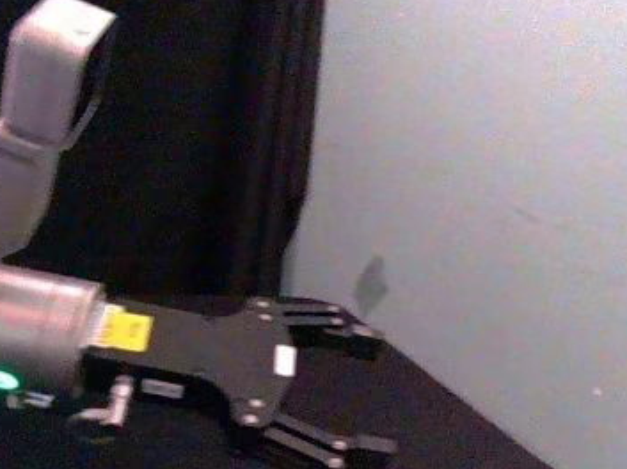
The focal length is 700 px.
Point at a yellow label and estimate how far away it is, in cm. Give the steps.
Location: (126, 329)
Opposite edges: (102, 324), (150, 336)
Span in the image = sqrt((150 - 102)**2 + (336 - 324)**2) = 49 px
Real span ~ 2.3 cm
Distance = focal length * real span / span in the image = 700 * 2.3 / 49 = 32.9 cm
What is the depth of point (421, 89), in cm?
72.2
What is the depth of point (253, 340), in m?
0.349
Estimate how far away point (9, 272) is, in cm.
32.0
